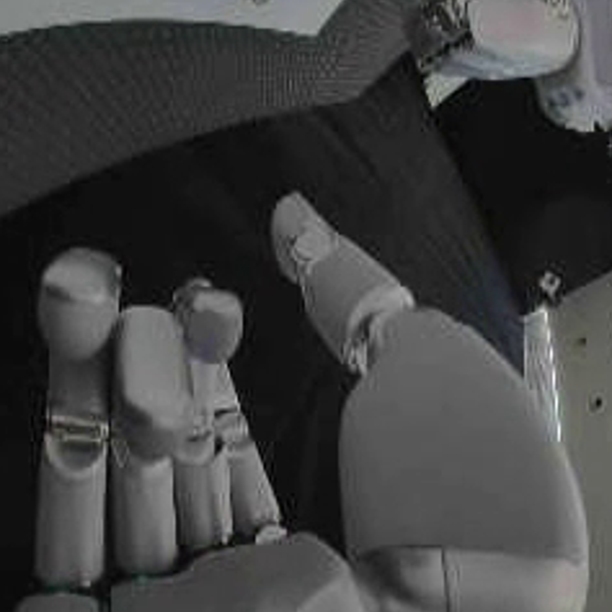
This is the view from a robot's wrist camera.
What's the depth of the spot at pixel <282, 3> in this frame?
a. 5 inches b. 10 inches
b.
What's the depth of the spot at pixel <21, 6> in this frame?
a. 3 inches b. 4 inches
b.
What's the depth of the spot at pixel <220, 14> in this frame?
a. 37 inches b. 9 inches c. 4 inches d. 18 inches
b.
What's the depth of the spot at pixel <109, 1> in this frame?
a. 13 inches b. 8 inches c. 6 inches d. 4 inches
c.
